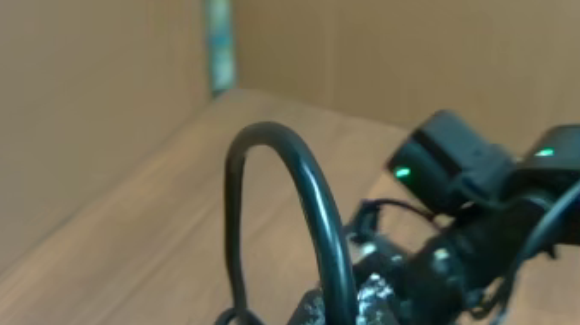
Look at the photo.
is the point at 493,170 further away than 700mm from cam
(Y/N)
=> N
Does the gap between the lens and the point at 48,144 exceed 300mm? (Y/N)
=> Y
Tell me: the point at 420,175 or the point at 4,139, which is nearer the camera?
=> the point at 420,175
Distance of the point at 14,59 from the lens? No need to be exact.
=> about 685mm
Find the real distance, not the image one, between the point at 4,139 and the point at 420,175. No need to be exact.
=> about 525mm
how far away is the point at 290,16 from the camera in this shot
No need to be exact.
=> about 994mm
